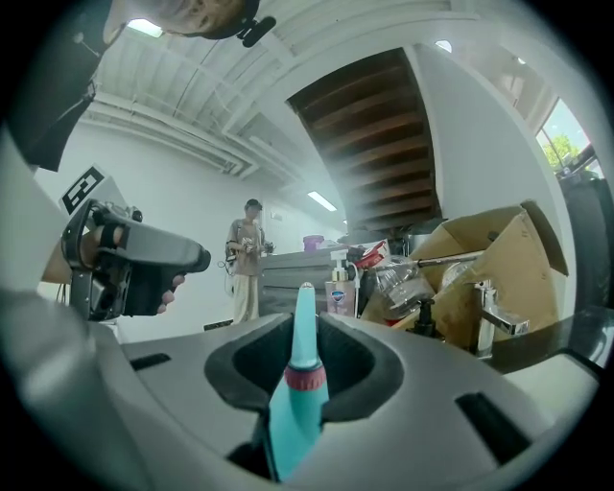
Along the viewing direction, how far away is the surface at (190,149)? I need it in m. 1.28 meters
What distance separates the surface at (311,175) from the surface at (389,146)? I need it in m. 1.33 meters
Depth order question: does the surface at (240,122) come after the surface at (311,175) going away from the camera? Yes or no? no
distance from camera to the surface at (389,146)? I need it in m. 1.27 meters
